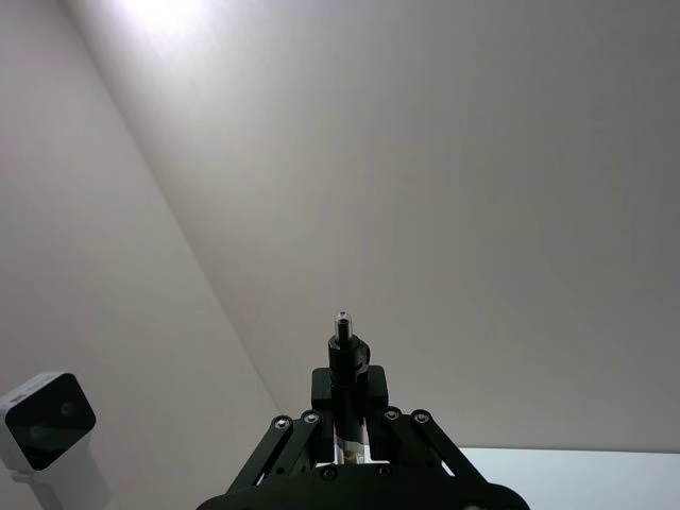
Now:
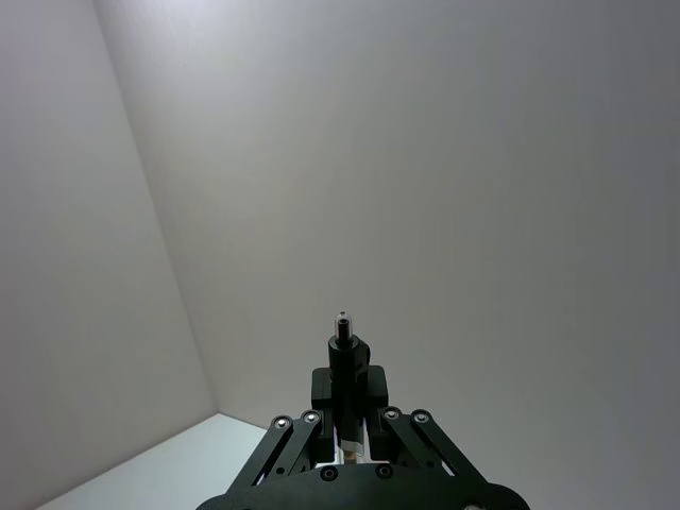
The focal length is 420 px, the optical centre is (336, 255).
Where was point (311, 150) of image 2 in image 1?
[326, 163]
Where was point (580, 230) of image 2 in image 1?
[585, 154]
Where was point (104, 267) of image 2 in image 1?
[163, 325]
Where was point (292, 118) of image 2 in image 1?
[302, 141]
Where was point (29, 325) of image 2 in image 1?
[108, 391]
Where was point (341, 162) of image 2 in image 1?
[355, 165]
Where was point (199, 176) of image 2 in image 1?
[230, 221]
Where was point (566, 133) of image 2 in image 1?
[546, 73]
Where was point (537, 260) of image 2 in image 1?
[554, 195]
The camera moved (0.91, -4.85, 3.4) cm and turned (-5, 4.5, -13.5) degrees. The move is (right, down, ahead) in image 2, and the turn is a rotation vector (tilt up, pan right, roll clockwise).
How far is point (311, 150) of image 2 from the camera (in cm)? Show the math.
Match in image 1: (326, 163)
Lens distortion: small
Without the rotation = (326, 163) rotated by (5, -4.5, 13.5) degrees = (319, 120)
Shift in y = 120 − 150 = -30 px
Pixels from centre = 120 − 255 = -135 px
Depth = (focal length × move down − pixels from centre × move ahead) ÷ shift = (420 × (-4.85) − (-135) × 3.4) ÷ (-30) = (-2037 − (-459)) ÷ (-30) = -1578 ÷ (-30) = 52.6 cm
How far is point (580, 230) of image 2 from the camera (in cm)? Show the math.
Match in image 1: (585, 154)
Lens distortion: small
Without the rotation = (585, 154) rotated by (5, -4.5, 13.5) degrees = (567, 176)
Shift in y = 176 − 230 = -54 px
Pixels from centre = 176 − 255 = -79 px
Depth = (focal length × move down − pixels from centre × move ahead) ÷ shift = (420 × (-4.85) − (-79) × 3.4) ÷ (-54) = (-2037 − (-268.6)) ÷ (-54) = -1768.4 ÷ (-54) = 32.7 cm
